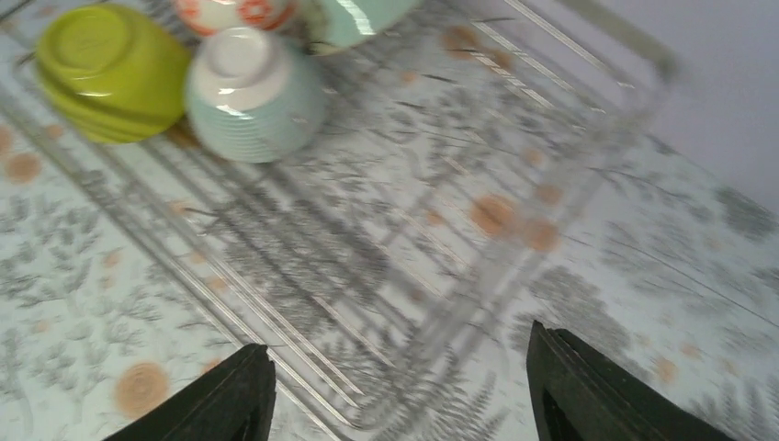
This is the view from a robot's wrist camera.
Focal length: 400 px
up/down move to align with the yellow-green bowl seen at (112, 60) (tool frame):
up 58 millimetres
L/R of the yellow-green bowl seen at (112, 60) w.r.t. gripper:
left
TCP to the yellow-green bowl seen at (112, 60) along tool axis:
227 millimetres
